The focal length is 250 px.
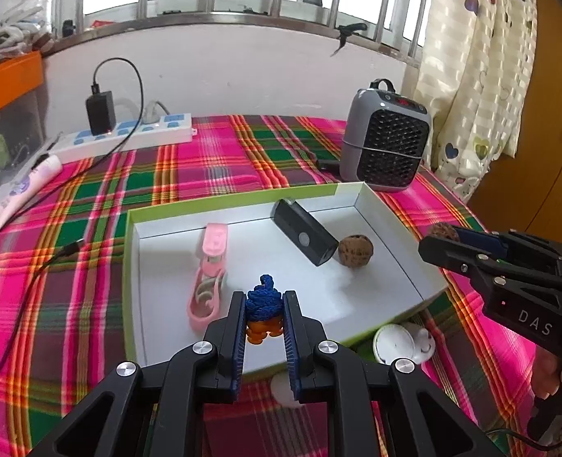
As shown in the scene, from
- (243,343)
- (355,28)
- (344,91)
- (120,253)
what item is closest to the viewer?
(243,343)

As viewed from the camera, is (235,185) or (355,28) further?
(355,28)

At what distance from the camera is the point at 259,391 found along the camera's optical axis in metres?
0.135

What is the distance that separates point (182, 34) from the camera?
0.357 meters

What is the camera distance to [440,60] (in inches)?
18.28

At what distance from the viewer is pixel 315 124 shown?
493 millimetres

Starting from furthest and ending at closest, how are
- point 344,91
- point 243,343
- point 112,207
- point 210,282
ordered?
1. point 344,91
2. point 112,207
3. point 210,282
4. point 243,343

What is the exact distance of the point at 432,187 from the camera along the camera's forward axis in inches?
15.14

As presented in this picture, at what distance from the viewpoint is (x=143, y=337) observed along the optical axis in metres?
0.141

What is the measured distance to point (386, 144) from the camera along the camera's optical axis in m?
0.271

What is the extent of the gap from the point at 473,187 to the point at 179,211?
91.9 centimetres

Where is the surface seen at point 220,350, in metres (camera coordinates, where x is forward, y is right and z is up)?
(0.075, -0.020, -0.041)

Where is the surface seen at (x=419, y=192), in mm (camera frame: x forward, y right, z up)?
(361, 225, 60)

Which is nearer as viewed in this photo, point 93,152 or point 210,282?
point 210,282

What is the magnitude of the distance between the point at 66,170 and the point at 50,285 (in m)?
0.223

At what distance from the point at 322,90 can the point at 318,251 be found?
487mm

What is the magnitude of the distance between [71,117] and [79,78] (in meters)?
0.092

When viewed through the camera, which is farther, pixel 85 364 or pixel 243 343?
pixel 85 364

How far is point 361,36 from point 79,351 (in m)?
0.747

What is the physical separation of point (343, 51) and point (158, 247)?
57.9 cm

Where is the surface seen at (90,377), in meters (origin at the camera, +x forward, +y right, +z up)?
(0.111, -0.128, -0.102)

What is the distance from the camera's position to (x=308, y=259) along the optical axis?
0.219 m

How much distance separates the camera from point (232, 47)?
1.350ft
